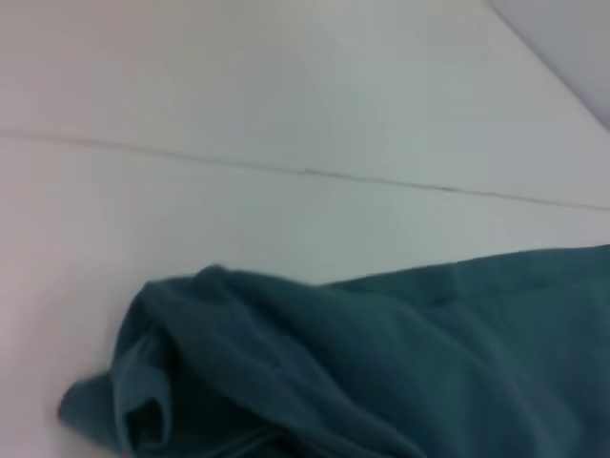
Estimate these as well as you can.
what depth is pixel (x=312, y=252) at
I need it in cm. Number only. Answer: 34.3
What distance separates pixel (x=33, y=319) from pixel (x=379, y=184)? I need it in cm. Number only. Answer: 27.1
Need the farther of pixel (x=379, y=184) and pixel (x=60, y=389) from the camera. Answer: pixel (x=379, y=184)
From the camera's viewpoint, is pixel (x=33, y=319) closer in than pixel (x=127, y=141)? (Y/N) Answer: Y
